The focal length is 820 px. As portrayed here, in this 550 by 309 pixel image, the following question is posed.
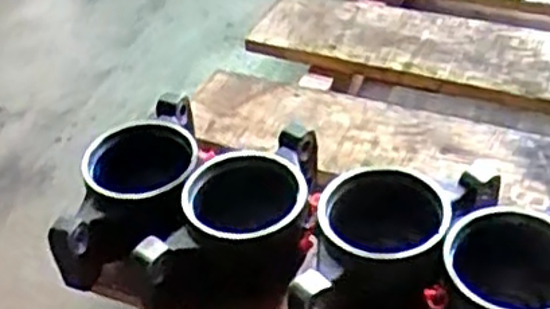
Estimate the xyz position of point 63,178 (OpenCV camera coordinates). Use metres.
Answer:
(-0.293, 0.033, 1.129)

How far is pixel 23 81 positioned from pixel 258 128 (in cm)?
50.1

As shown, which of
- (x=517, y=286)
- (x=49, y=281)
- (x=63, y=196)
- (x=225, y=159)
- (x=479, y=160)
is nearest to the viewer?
(x=517, y=286)

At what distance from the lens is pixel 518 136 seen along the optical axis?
94.9 cm

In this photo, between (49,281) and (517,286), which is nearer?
(517,286)

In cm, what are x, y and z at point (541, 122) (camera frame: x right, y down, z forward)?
(34.3, -4.1, 107.0)

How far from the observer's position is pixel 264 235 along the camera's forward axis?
28.41 inches

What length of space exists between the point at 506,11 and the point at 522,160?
31.9cm

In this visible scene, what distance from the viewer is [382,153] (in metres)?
0.963

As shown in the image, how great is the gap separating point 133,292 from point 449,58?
526 mm

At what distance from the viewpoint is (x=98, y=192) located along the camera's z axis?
0.784m

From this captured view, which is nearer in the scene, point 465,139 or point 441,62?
point 465,139

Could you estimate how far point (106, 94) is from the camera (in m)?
1.325

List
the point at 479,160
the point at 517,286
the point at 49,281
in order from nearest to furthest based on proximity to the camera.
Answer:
the point at 517,286 < the point at 479,160 < the point at 49,281

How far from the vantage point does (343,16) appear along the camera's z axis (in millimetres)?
1162

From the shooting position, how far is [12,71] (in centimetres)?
132.5

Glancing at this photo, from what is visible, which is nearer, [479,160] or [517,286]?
[517,286]

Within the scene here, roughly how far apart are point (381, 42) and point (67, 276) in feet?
1.856

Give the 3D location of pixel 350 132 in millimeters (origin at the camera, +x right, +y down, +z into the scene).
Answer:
(88, -26, 959)

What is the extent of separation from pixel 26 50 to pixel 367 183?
796 mm

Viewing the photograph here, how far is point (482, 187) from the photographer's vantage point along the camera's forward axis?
2.502ft

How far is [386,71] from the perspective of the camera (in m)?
1.077

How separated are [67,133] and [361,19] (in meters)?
0.458
